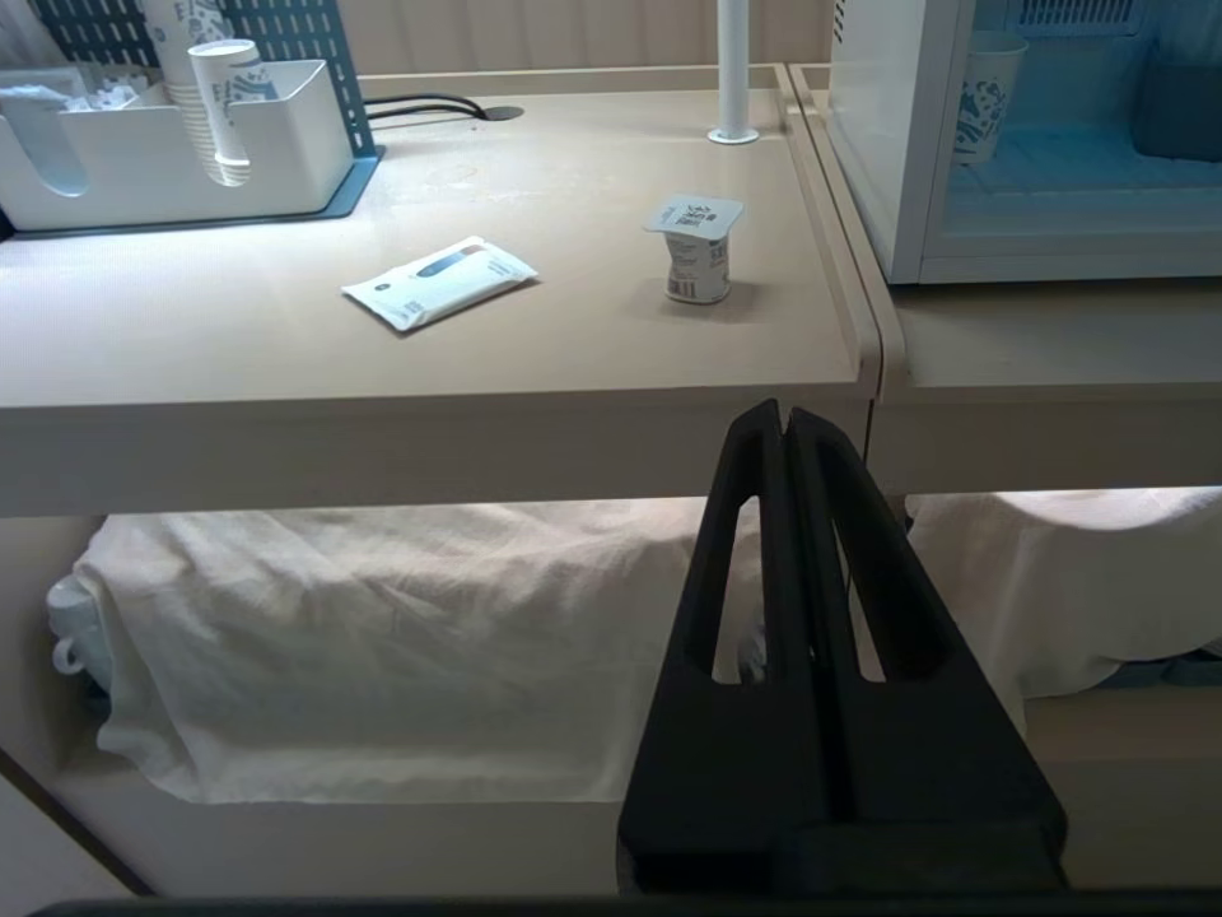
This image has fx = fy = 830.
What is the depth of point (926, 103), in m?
0.534
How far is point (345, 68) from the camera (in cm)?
82.4
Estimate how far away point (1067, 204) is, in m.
0.630
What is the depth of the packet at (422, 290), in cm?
66.1
